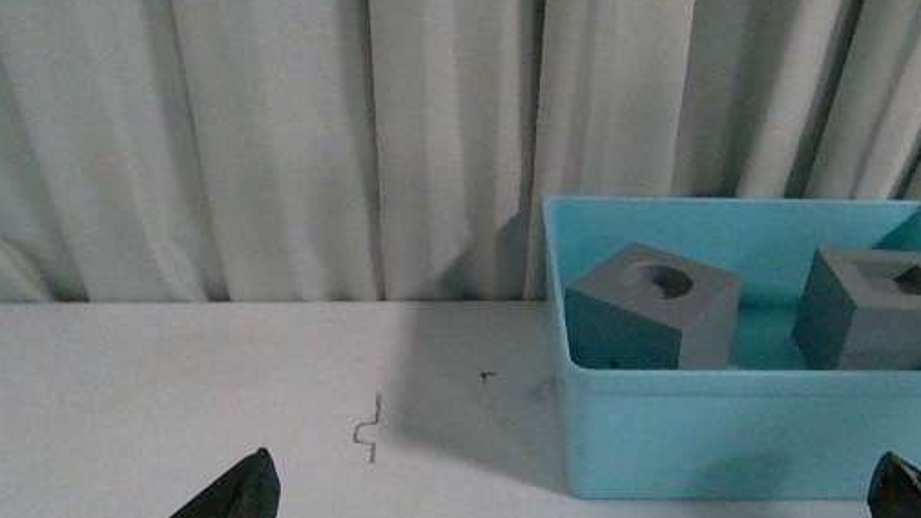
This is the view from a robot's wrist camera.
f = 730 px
### Distance from the jaw tips to the square-recess cube at pixel (879,310) along the approach axis in meters? Reply in plain English.
0.327 m from the fingertips.

### Distance from the jaw tips to the blue box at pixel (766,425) along the approach axis in meters? Reply in plain English.
0.240 m from the fingertips.

### Lateral shift needed to align the end effector with the blue box in meters? Reply in plain English.
Best guess: 0.144 m right.

### need to line the fingers up with the square-recess cube at pixel (879,310), which way, left or right? Reply in plain English.
Right, judging by the image.

